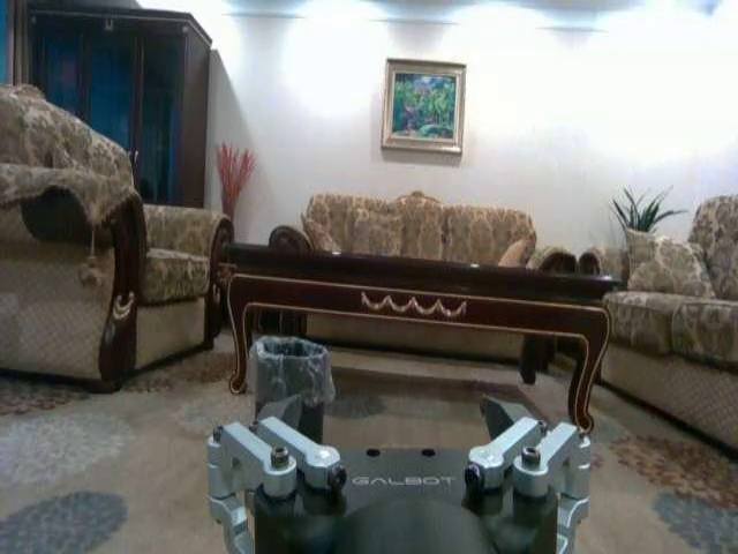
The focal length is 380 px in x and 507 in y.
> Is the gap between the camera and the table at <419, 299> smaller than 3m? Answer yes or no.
yes
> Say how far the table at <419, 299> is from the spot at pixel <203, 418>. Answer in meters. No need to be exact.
0.91m
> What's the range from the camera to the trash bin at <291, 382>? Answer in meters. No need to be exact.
1.06m
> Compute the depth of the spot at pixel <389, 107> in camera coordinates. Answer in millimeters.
3617mm
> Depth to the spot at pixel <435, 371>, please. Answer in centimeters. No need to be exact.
236cm
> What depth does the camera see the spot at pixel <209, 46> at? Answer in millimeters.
3710mm
